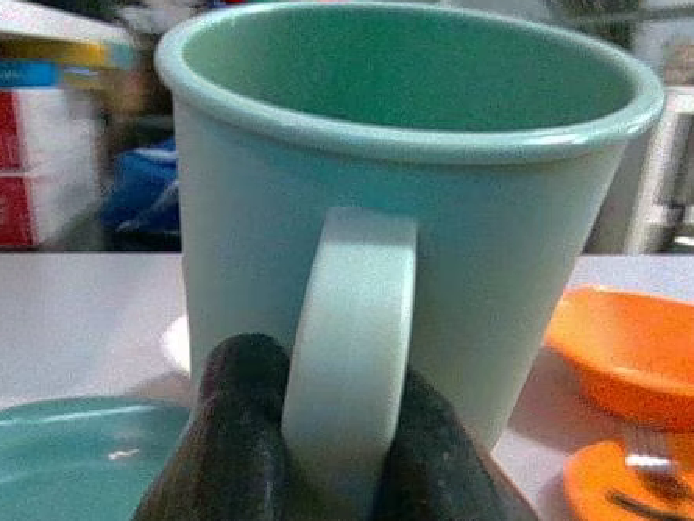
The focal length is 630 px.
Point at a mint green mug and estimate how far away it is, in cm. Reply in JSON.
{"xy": [410, 156], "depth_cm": 7.6}
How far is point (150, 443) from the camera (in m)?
0.339
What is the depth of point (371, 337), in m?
0.068
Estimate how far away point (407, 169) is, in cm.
7.7
